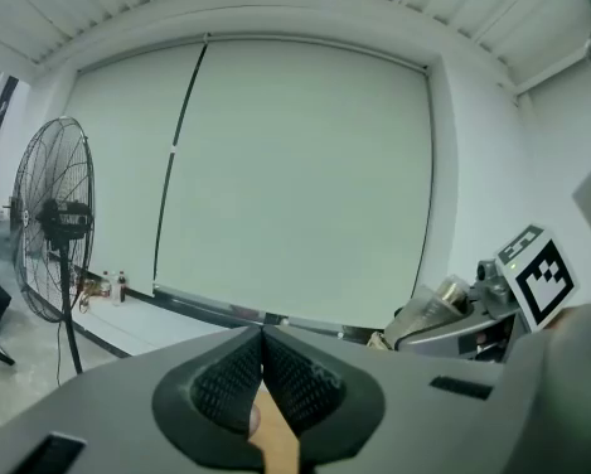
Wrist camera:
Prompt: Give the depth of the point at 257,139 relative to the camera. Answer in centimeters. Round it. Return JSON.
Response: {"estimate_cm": 108}

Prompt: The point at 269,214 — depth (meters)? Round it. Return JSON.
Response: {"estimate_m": 1.10}

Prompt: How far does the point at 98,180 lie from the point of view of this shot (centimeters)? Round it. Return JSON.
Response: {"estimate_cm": 98}

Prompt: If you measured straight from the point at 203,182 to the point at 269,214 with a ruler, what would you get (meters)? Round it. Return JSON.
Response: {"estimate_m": 0.46}

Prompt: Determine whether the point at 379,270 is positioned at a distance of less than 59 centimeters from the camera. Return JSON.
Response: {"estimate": false}

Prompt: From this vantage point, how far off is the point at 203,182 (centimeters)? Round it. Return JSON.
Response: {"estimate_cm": 106}

